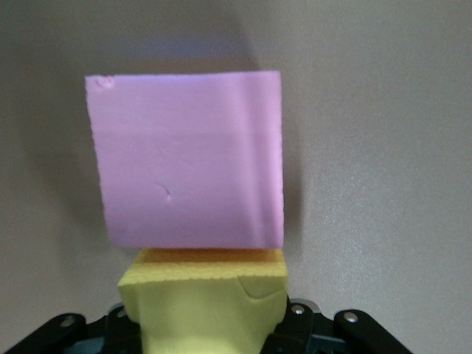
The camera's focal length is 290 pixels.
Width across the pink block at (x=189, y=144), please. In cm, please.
approximately 6.2cm
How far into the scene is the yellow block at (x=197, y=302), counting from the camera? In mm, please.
approximately 99mm
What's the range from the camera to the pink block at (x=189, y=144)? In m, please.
approximately 0.094m
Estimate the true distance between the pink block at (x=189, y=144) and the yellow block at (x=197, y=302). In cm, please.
approximately 5.5cm
